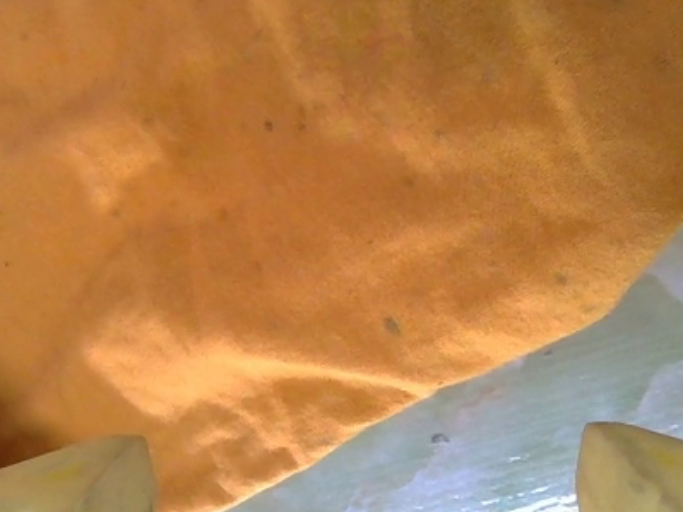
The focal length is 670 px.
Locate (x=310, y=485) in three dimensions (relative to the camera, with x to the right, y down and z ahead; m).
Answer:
(-0.009, 0.064, 0.192)

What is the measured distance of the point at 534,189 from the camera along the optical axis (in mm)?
137

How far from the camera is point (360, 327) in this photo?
16.2cm

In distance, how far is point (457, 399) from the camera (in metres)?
0.166

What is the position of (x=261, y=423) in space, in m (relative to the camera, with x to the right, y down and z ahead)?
(-0.022, 0.046, 0.190)

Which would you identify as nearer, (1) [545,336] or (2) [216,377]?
(1) [545,336]

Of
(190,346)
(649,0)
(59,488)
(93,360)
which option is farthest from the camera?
(93,360)

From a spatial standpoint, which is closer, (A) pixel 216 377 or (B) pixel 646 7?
(B) pixel 646 7

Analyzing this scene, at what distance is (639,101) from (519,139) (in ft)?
0.079

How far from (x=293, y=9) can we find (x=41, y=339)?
0.465 feet

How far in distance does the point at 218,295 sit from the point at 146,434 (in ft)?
0.198

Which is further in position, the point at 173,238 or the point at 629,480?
the point at 173,238

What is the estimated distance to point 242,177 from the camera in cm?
17.3

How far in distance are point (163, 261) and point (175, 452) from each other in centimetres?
6.2

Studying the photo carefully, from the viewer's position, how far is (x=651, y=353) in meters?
0.143

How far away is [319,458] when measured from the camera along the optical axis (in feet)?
0.605

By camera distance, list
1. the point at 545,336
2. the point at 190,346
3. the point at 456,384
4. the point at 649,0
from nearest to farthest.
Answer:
1. the point at 649,0
2. the point at 545,336
3. the point at 456,384
4. the point at 190,346

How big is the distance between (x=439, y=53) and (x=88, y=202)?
0.116 meters

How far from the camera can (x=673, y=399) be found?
5.64 inches

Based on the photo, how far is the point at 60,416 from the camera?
8.93 inches

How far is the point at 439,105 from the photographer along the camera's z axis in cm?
14.4

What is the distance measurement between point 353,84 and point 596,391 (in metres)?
0.088

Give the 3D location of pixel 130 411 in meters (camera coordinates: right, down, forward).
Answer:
(-0.065, 0.048, 0.211)
